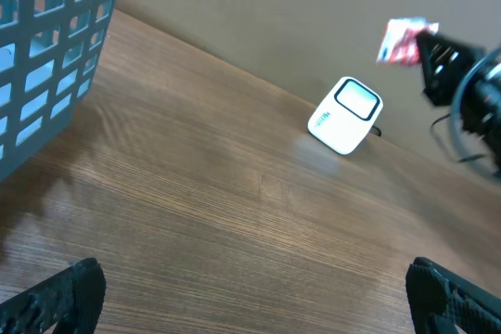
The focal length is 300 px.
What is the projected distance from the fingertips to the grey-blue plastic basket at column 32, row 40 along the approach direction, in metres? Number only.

0.098

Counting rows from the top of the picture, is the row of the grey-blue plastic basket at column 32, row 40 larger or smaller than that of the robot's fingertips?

smaller

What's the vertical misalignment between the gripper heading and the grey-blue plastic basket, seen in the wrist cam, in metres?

0.064 up

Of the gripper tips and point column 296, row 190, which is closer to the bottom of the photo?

the gripper tips

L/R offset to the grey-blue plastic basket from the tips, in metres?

0.118 left

